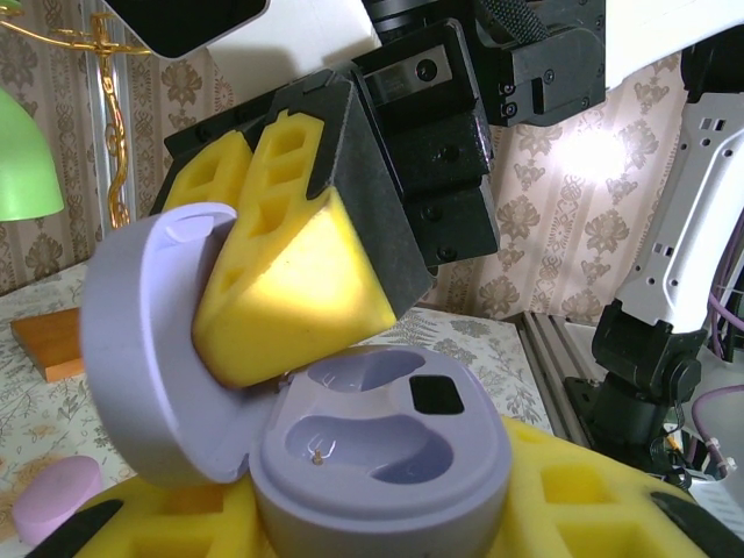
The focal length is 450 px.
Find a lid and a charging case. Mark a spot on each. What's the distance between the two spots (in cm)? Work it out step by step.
Lid: at (124, 314), depth: about 5.4 cm
Charging case: at (376, 452), depth: about 7.0 cm
Difference across the image: about 3.8 cm
Depth difference = 7.0 - 5.4 = 1.6 cm
Straight-line distance = sqrt(difference across the image^2 + depth difference^2) = sqrt(3.8^2 + 1.6^2) = 4.1 cm
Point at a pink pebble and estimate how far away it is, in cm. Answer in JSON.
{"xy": [71, 481], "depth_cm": 31.5}
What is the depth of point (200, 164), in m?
0.119
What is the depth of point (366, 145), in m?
0.105
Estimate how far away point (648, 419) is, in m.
0.440
